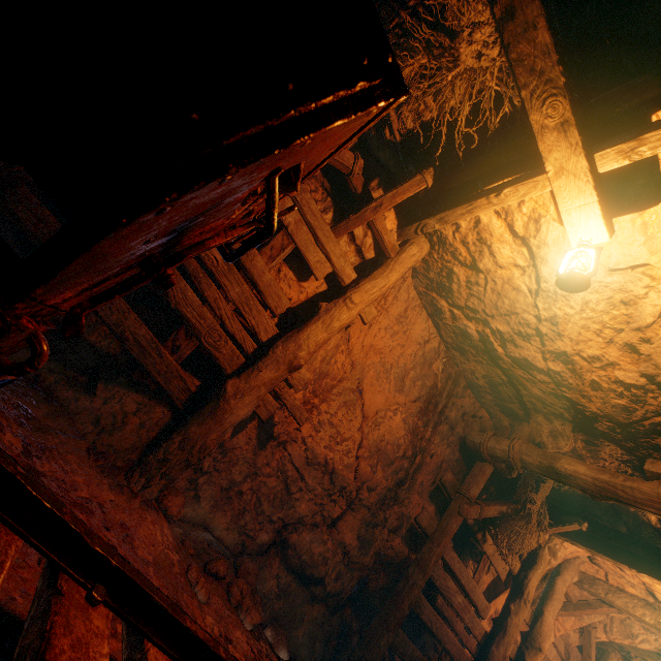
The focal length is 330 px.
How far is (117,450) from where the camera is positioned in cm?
280

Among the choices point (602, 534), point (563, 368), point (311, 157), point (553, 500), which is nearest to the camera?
point (311, 157)

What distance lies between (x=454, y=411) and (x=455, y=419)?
0.53 ft

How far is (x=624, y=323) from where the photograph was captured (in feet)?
11.2

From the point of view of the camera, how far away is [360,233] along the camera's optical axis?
4355 mm

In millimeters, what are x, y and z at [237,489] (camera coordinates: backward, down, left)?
(-3975, 1907, 1124)

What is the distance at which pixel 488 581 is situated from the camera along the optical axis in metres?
6.07

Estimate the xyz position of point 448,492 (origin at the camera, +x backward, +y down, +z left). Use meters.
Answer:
(-5.16, 2.52, -1.84)

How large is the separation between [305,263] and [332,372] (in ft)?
4.96

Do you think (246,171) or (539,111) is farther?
(539,111)

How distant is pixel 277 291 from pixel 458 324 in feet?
9.98

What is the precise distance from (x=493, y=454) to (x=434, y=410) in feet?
3.54

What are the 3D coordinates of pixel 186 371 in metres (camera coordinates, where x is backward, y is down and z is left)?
(-3.42, 0.42, 1.49)

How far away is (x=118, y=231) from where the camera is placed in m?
0.55

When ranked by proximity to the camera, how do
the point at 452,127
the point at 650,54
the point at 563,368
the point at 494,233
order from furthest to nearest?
1. the point at 563,368
2. the point at 494,233
3. the point at 452,127
4. the point at 650,54

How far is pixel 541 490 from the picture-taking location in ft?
18.7

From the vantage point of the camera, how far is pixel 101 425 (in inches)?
112

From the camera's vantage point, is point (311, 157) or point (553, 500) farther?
point (553, 500)

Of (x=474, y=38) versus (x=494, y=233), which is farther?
(x=494, y=233)

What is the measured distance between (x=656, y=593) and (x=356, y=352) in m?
7.07

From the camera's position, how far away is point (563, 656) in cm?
709

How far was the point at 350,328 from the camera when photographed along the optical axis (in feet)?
15.5

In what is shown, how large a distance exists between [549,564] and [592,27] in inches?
315
